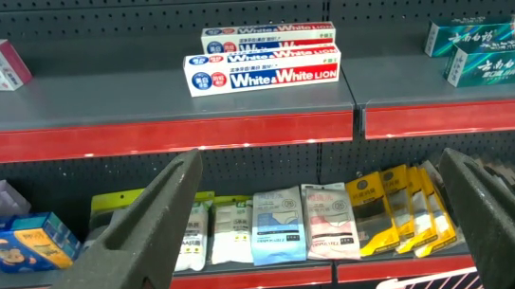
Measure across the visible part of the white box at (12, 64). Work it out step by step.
Real size ≈ 6.5 cm
Edge pixels: (12, 45), (12, 90)
Size in the image = 90 - 45 = 45 px
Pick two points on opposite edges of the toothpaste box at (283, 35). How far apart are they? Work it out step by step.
Real size ≈ 20.5 cm
Edge pixels: (202, 41), (335, 32)
Size in the image = √((335 - 202)² + (41 - 32)²) = 133 px
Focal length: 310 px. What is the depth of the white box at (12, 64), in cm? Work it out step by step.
Depth = focal length · real size / size in the image = 310 · 6.5 / 45 = 44.8 cm
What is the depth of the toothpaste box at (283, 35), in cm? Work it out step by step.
Depth = focal length · real size / size in the image = 310 · 20.5 / 133 = 47.8 cm
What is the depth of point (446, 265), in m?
0.726
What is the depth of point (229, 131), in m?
0.388
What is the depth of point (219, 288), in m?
0.704
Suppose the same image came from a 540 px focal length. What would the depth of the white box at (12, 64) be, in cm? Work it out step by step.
Depth = focal length · real size / size in the image = 540 · 6.5 / 45 = 78.0 cm
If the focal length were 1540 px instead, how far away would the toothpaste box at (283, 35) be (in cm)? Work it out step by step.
Depth = focal length · real size / size in the image = 1540 · 20.5 / 133 = 237.4 cm
